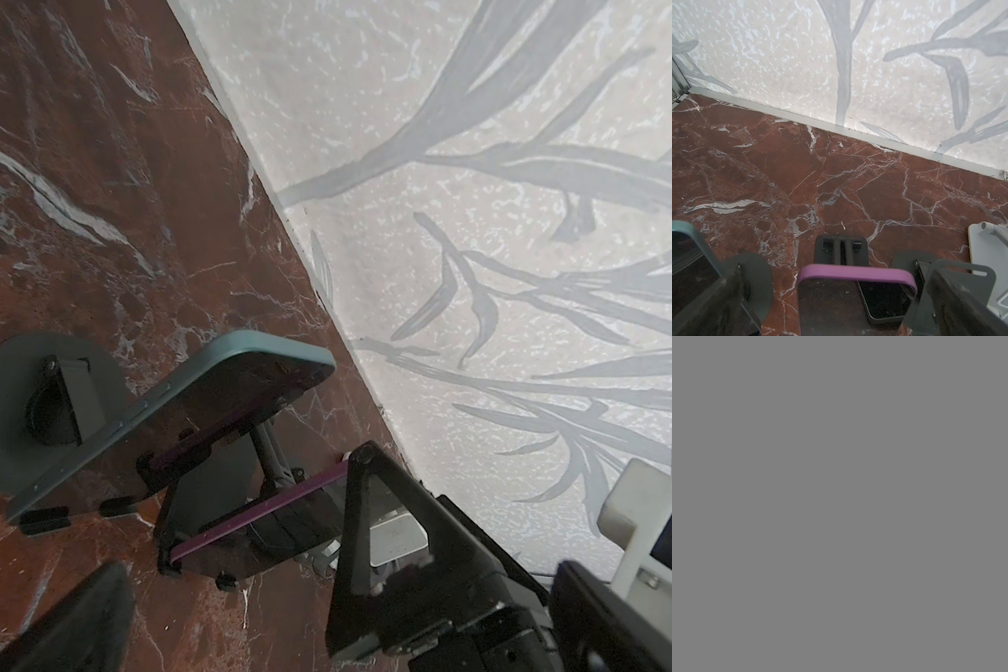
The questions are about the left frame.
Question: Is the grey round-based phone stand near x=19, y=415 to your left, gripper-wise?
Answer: yes

